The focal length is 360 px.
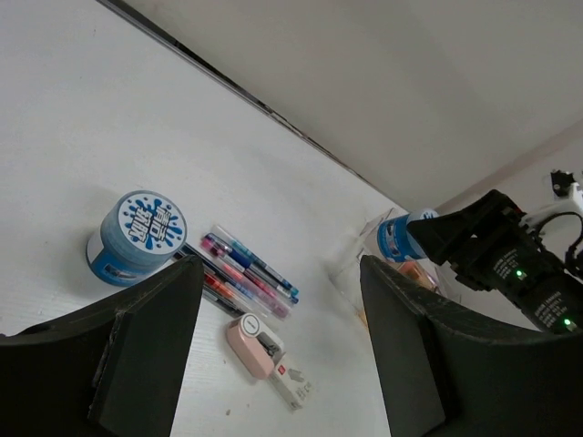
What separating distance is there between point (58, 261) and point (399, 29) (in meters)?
0.597

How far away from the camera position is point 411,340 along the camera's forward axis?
0.084 metres

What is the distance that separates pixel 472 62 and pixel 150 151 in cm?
58.8

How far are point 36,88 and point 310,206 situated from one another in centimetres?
39.8

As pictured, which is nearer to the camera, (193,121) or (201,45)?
(193,121)

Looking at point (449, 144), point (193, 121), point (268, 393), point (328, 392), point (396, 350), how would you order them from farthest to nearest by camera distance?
point (449, 144) > point (193, 121) > point (328, 392) > point (268, 393) > point (396, 350)

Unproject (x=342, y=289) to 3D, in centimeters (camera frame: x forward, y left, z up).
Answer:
(55.6, -7.6, -10.2)

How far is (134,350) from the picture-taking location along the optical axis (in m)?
0.086

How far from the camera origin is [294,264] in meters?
0.507

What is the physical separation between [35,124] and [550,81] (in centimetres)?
85.5

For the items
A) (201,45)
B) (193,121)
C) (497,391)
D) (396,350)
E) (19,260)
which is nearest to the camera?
(497,391)

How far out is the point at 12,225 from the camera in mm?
286

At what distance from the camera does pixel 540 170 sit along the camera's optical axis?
825mm

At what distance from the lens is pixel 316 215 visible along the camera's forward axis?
24.00 inches

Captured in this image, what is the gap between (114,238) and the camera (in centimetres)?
27.7

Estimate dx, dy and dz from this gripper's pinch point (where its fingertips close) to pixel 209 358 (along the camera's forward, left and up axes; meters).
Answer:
(0.199, 0.077, -0.116)

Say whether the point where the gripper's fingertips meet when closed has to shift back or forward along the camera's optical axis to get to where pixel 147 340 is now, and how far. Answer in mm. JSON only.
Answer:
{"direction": "back", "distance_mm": 57}

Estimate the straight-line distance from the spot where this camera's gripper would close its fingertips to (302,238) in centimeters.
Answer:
40.1

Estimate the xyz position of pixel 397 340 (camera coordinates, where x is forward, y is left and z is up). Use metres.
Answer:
(0.095, -0.028, -0.031)

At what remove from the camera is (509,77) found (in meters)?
0.681

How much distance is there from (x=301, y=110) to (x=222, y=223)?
360 millimetres

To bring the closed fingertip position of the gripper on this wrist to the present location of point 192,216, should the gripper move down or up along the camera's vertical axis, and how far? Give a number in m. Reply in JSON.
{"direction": "up", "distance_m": 0.025}

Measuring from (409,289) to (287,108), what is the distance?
0.652 metres

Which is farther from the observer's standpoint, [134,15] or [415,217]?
[134,15]

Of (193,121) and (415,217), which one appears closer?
(415,217)

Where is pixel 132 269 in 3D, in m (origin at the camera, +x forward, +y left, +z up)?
(0.294, 0.134, -0.038)

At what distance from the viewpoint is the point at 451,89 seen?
27.32 inches
